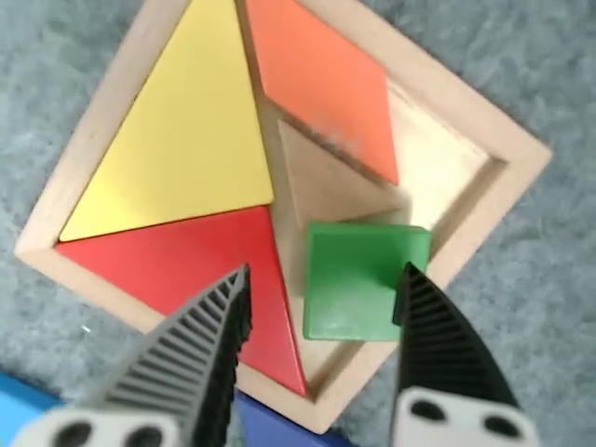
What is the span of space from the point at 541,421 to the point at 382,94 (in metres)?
0.129

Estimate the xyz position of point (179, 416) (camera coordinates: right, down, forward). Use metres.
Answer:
(-0.019, 0.035, 0.075)

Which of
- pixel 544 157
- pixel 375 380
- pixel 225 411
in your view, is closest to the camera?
pixel 225 411

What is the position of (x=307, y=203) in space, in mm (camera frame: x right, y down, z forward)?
(6, -4, 122)

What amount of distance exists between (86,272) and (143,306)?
0.020 metres

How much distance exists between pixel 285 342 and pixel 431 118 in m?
0.080

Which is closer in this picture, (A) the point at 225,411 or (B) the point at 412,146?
(A) the point at 225,411

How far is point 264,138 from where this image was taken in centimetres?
11.6

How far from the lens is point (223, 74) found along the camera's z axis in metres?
0.107

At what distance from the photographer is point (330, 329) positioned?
121mm

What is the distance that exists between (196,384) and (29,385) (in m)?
0.109

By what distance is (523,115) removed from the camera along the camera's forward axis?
117mm

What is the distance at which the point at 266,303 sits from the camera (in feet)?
0.430

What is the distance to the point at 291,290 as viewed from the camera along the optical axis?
132mm

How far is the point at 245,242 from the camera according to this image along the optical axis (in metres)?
0.125

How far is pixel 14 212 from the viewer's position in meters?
0.134

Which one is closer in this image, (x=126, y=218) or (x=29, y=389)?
(x=126, y=218)

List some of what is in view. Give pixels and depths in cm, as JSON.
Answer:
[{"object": "green square", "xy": [358, 284], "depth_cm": 11.7}, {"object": "red triangle", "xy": [196, 261], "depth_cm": 12.7}, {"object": "yellow triangle", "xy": [182, 149], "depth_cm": 11.6}, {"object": "tray", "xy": [121, 103], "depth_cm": 11.4}, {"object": "orange diamond", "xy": [321, 80], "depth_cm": 11.0}]
